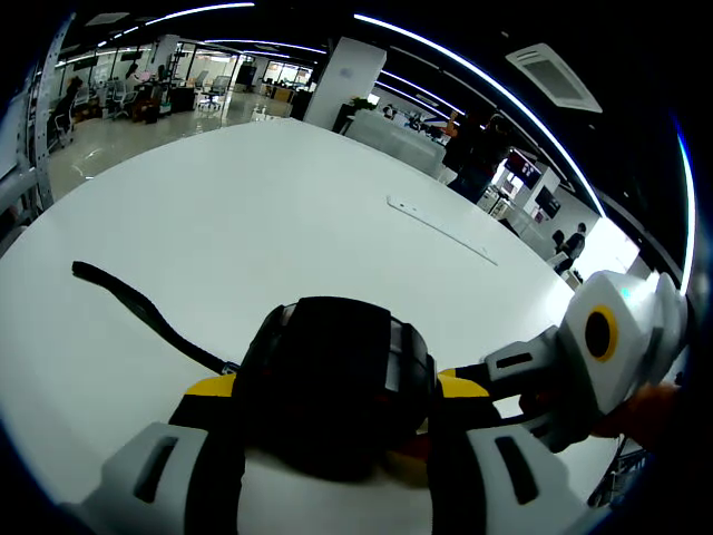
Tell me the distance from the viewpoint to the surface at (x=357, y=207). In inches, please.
Maybe 14.1 inches.
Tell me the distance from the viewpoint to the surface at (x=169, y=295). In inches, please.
Maybe 5.3 inches.
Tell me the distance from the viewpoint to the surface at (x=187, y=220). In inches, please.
Maybe 7.6 inches.
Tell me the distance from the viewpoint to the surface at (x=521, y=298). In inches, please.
Maybe 16.0 inches.
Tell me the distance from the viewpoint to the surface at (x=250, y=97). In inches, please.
Maybe 167.5 inches.
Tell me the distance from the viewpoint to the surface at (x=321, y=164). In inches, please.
Maybe 18.1 inches.
